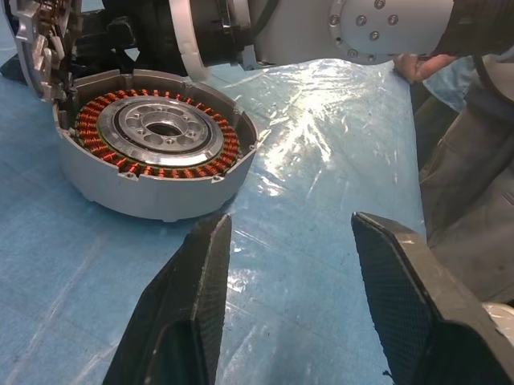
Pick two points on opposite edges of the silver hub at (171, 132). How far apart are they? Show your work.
Actual size ~ 5.9 cm
Edge pixels: (98, 123), (222, 139)
Apparent size = sqrt((222 - 98)**2 + (139 - 123)**2) = 125 px
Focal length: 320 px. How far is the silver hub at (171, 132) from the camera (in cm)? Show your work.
Depth = focal length * actual size / apparent size = 320 * 5.9 / 125 = 15.1 cm
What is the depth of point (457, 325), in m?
0.058
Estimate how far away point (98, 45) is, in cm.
17.6
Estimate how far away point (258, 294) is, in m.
0.139
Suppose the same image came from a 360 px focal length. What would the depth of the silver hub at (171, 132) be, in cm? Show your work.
Depth = focal length * actual size / apparent size = 360 * 5.9 / 125 = 17.0 cm
